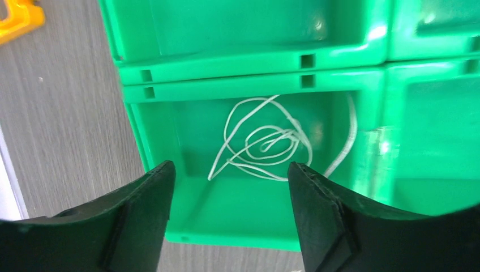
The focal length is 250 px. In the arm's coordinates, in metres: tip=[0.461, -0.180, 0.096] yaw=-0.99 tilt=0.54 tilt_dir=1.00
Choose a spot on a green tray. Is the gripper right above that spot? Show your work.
Green tray: pixel (182, 39)
Spot straight below the gripper: (256, 125)
Offset right in the image ≈ -0.063 m
Offset up in the image ≈ 0.071 m
Image right, in the arm's axes = (cos(yaw), sin(yaw)) = (cos(-0.99), sin(-0.99)) = (0.549, -0.836)
Image up, in the arm's axes = (-sin(yaw), cos(yaw)) = (0.836, 0.549)
Move = offset right × image right + offset up × image up = -0.063 × (0.549, -0.836) + 0.071 × (0.836, 0.549) = (0.025, 0.092) m
Target = tip + move = (0.461, -0.180) + (0.025, 0.092) = (0.486, -0.088) m
Length of the move = √(0.025² + 0.092²) = 0.095 m
Lined up (within 0.02 m)? 0.095 ≥ 0.02, so no
